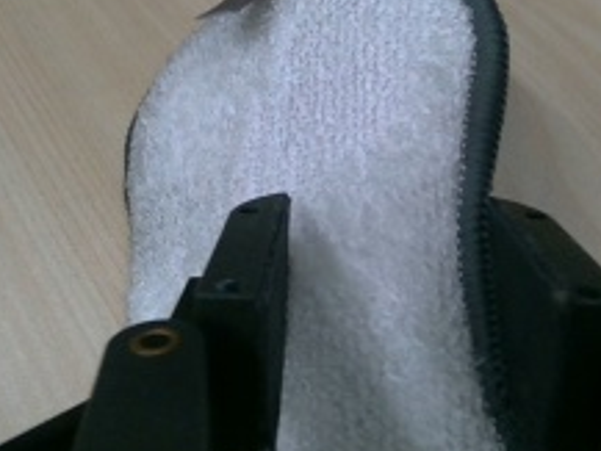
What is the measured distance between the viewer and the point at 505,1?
0.563 ft

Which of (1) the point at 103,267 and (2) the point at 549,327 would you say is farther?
(1) the point at 103,267

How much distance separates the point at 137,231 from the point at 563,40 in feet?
0.41

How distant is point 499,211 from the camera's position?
3.61 inches

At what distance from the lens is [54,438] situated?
0.212 feet

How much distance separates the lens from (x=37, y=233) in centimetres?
15.8

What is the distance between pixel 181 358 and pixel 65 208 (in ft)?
0.35

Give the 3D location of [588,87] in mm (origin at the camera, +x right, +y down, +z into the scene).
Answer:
(79, -38, 159)

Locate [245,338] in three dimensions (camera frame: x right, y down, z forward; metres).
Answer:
(-0.006, 0.013, 0.073)

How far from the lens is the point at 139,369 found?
2.50 inches

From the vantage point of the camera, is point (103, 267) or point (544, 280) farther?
point (103, 267)

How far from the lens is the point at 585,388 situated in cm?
7.0

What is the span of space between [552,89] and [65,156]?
0.440 feet

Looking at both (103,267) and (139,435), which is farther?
(103,267)

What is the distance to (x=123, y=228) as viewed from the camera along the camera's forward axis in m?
0.16

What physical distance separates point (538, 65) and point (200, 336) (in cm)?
13.4

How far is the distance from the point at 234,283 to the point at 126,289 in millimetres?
81

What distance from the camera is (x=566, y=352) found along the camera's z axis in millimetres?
69

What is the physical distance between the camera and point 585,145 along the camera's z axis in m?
0.15

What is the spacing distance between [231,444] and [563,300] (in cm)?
4.4

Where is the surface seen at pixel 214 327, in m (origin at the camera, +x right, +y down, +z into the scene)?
(-0.010, 0.012, 0.073)
